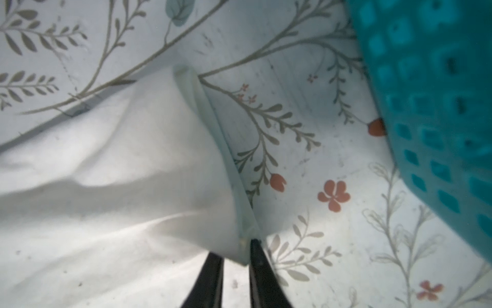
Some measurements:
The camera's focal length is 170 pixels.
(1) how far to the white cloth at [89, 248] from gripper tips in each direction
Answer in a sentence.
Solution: The move is 0.087 meters to the left, 0.008 meters down and 0.006 meters forward.
